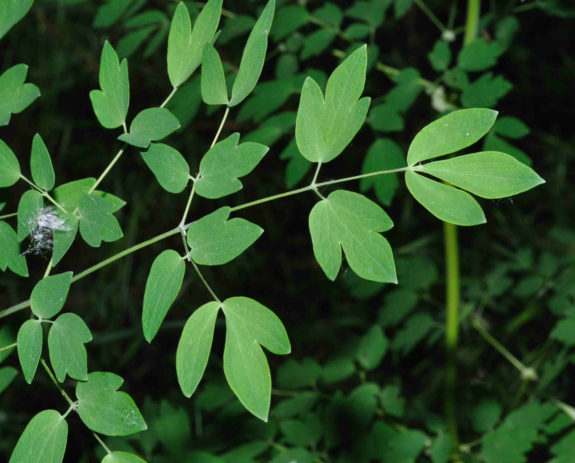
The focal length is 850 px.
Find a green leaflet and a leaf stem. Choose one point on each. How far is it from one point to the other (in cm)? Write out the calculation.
Green leaflet: at (486, 174), depth ~ 20.4 cm
Leaf stem: at (107, 169), depth ~ 23.1 cm
Offset across the image ~ 9.7 cm
Depth offset = 23.1 - 20.4 = 2.7 cm
Straight-line distance = sqrt(offset across the image**2 + depth offset**2) = sqrt(9.7**2 + 2.7**2) = 10.1 cm
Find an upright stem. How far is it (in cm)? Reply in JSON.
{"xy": [452, 328], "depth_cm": 38.9}
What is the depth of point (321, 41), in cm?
35.8
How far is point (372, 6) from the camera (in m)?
0.36
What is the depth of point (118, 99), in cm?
23.6
